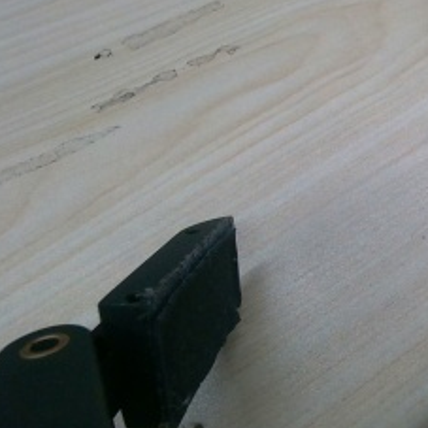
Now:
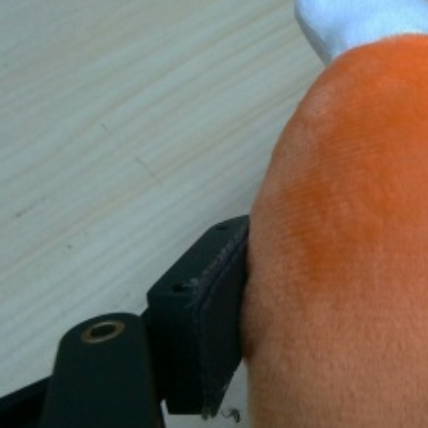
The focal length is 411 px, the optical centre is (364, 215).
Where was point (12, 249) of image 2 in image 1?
out of view
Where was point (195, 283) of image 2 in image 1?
on the gripper
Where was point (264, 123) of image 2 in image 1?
out of view
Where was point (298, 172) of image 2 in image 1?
out of view
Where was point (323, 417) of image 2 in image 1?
out of view
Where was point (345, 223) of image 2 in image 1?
out of view
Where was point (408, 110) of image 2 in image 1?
out of view
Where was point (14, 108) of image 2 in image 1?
out of view
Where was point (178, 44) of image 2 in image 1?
out of view
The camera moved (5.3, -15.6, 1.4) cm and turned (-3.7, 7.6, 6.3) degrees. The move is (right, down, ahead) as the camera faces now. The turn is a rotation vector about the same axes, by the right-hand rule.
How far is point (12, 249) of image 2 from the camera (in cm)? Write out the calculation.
In image 1: out of view, so can't triangulate
Depth by eye ~ 15.8 cm
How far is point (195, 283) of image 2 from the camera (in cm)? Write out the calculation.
In image 1: it moves with the camera, so can't triangulate
Depth by eye ~ 6.6 cm
